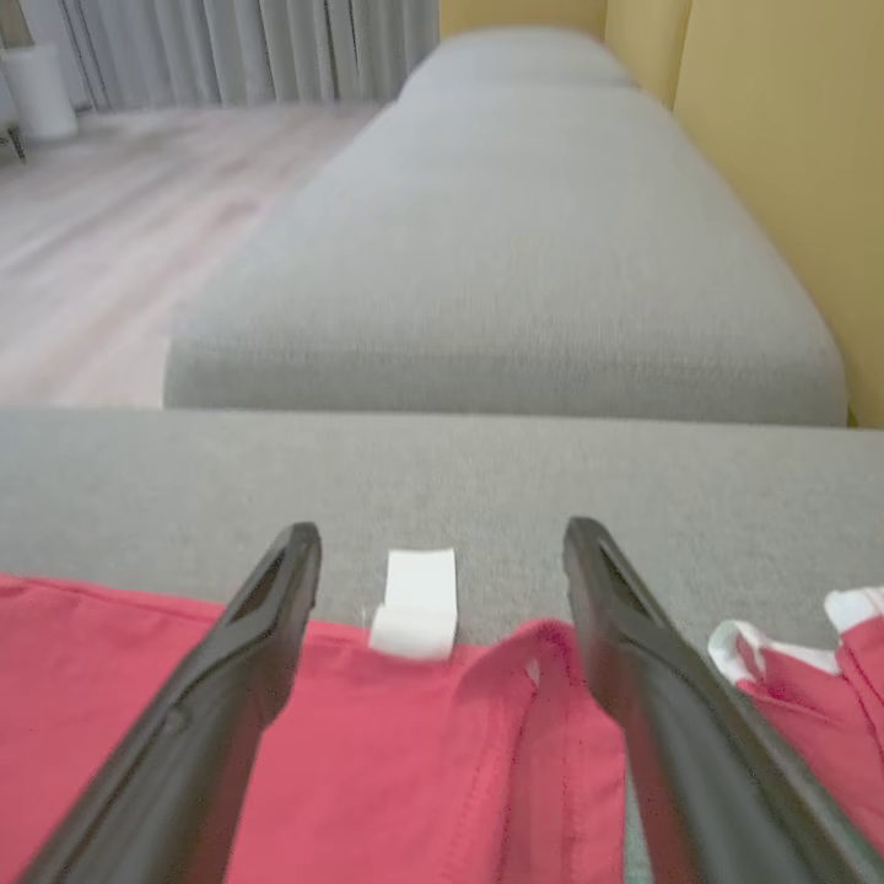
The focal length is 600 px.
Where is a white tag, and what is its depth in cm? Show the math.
Location: (418, 612)
Edges: (382, 604), (456, 604)
Apparent span = 456 - 382 = 74 px
Actual span ≈ 2.6 cm
Distance from the camera = focal length × actual span / apparent span = 600 × 2.6 / 74 = 21.1 cm
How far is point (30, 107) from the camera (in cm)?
252.1
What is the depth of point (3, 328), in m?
1.263
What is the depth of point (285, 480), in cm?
27.9
